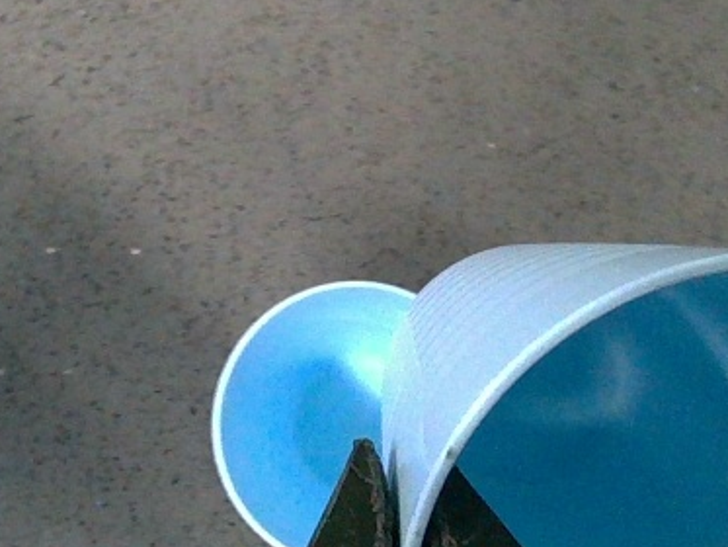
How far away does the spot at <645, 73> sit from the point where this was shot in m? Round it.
0.32

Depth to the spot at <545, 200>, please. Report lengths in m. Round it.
0.30

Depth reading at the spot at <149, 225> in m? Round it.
0.30

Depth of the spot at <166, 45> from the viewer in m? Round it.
0.32

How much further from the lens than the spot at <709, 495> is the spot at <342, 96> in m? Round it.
0.17

